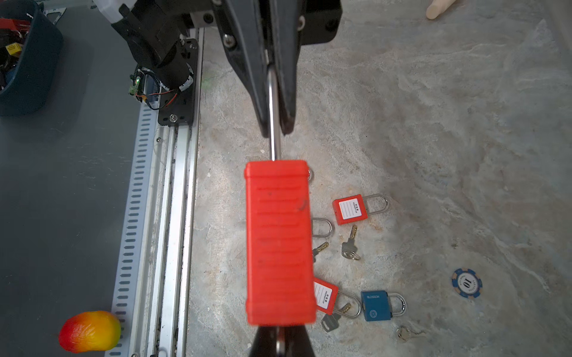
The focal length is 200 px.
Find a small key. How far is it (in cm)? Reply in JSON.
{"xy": [348, 246], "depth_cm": 33.0}
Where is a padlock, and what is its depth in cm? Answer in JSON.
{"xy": [350, 210], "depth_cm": 32.5}
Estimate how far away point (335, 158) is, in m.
0.37
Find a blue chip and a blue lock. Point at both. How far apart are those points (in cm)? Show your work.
Blue chip: at (467, 283), depth ≈ 30.2 cm
Blue lock: at (376, 303), depth ≈ 29.7 cm
Offset across the image ≈ 14.3 cm
Depth offset = 30.2 - 29.7 = 0.5 cm
Total distance = √(offset across the image² + depth offset²) = √(14.3² + 0.5²) = 14.3 cm
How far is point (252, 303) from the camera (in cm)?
6.2
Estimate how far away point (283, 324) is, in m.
0.06
